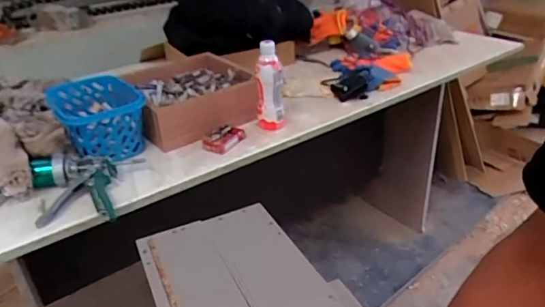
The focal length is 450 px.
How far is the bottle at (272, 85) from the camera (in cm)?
105.1
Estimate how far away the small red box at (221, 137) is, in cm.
101.1
